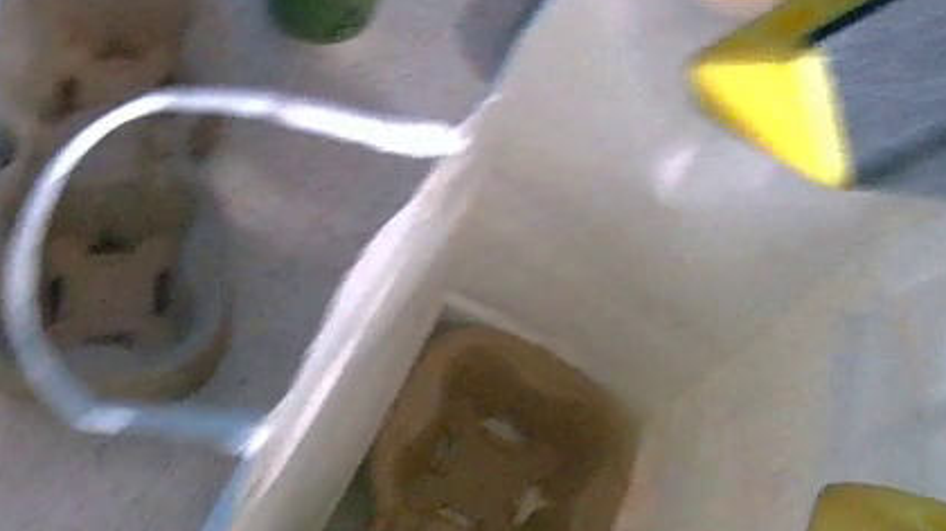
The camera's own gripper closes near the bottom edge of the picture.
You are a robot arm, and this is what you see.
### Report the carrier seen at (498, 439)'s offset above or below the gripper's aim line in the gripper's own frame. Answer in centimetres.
down 21 cm

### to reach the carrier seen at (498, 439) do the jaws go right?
yes

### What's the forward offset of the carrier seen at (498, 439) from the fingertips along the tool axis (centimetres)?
25 cm

